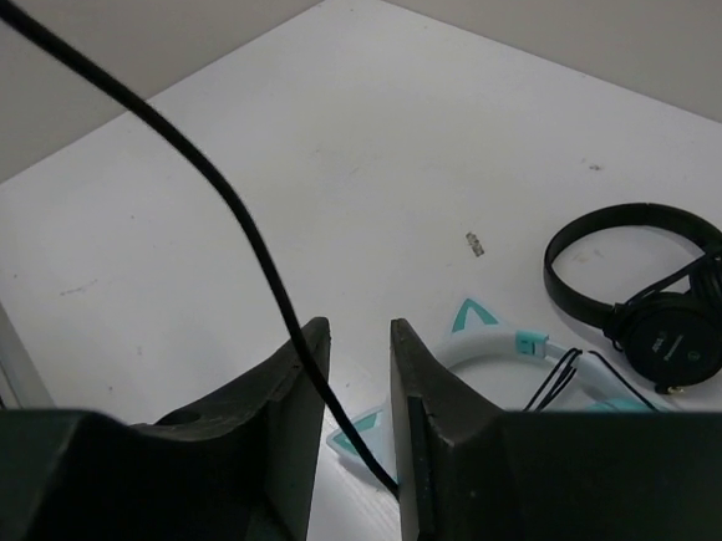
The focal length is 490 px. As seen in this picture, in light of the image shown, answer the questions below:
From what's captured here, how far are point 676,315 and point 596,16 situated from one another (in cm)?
39.5

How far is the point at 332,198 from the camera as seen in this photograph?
0.546 metres

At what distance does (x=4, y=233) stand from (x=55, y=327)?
19.0cm

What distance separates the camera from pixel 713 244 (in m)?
0.397

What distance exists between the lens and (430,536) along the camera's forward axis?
0.066m

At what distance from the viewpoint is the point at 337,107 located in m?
0.647

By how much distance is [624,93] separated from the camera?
0.575 metres

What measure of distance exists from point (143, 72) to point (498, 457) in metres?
0.810

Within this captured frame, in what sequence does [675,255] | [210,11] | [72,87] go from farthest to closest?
1. [210,11]
2. [72,87]
3. [675,255]

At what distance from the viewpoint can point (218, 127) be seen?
2.169 feet

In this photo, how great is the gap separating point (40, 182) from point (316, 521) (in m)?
0.573

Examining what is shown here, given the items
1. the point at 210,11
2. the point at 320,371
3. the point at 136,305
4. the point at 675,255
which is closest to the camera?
the point at 320,371

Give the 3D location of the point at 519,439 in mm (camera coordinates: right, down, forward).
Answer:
(10, 11, 32)

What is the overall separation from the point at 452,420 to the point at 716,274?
1.245ft

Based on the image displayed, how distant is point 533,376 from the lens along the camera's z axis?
385mm

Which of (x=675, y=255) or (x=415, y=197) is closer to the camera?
(x=675, y=255)

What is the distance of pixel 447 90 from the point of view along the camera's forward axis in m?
0.634

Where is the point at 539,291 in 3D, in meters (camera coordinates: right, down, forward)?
(0.161, 0.019, 0.435)

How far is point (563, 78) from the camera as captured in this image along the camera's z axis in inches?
24.04

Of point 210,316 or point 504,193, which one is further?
point 504,193

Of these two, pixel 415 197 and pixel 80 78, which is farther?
pixel 80 78

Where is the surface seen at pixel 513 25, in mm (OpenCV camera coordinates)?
(206, -331, 645)

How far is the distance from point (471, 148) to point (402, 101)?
130 mm
